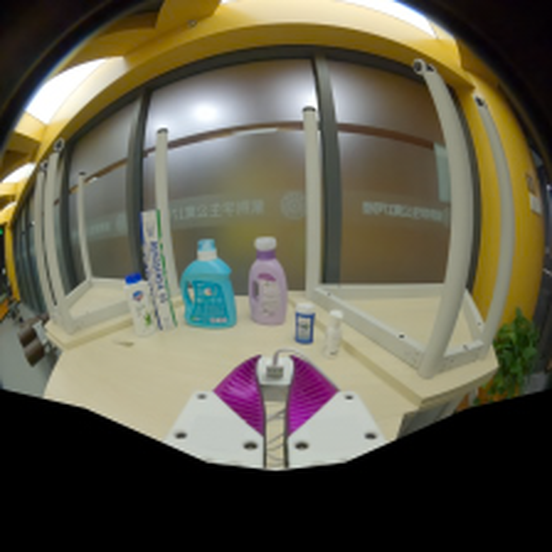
the pink-white bottle seen at <267, 277> end-to-end length	27.0 centimetres
distance from camera to the blue bottle seen at <213, 304>	64.5 centimetres
the pink-white bottle seen at <267, 277> aperture needed	10.7 centimetres
